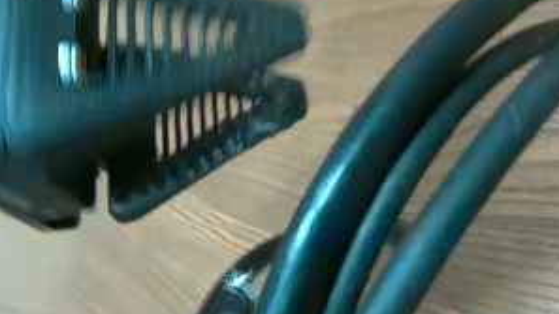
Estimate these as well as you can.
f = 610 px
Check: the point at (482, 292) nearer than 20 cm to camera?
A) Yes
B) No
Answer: B
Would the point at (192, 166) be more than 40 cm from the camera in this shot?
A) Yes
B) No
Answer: B
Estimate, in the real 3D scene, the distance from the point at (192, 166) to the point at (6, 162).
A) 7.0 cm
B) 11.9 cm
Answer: A
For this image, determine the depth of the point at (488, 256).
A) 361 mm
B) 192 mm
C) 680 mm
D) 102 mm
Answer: A
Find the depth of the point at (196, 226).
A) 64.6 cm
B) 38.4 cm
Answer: A
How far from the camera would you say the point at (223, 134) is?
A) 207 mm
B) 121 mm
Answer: A
